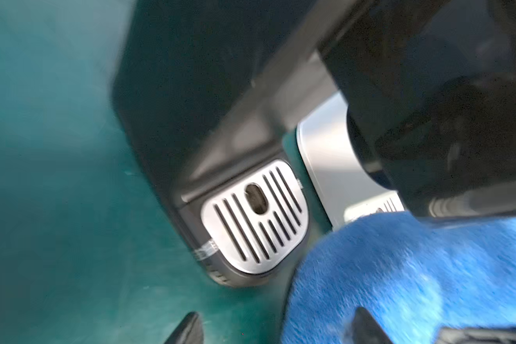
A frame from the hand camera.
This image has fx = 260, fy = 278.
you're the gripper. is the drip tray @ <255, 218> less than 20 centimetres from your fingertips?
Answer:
yep
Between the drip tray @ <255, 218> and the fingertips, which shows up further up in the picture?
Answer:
the drip tray @ <255, 218>
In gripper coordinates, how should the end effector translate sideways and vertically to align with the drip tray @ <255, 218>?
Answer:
left by 1.7 centimetres, down by 5.1 centimetres
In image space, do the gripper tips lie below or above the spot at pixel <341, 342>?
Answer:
above
